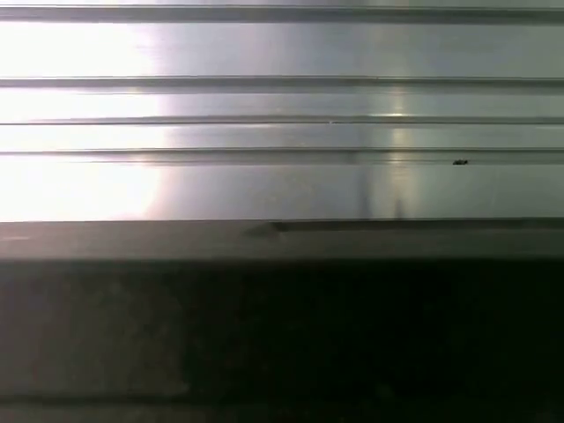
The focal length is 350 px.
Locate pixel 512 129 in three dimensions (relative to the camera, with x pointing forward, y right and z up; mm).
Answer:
(214, 144, 53)

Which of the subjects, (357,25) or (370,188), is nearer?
(357,25)

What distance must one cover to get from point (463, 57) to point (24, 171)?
26.9cm

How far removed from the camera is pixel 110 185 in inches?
10.12

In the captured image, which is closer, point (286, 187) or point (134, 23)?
point (134, 23)

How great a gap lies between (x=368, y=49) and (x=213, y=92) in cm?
9.1

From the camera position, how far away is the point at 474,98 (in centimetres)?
20.9

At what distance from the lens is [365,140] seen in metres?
0.212

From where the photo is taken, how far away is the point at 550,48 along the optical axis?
0.650 feet

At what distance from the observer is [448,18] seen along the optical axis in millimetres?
194

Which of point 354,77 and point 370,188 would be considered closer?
point 354,77

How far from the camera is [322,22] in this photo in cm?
19.3

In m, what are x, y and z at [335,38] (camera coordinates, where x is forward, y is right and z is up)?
(0.194, 0.031, 0.099)

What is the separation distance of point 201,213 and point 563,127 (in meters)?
0.246

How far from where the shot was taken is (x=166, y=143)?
0.685 feet

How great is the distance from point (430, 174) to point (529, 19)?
0.110 m

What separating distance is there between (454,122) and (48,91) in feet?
0.790

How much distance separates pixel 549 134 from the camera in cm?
21.5

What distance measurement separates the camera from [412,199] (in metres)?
0.270

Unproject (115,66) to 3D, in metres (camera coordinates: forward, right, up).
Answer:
(0.193, -0.091, 0.083)
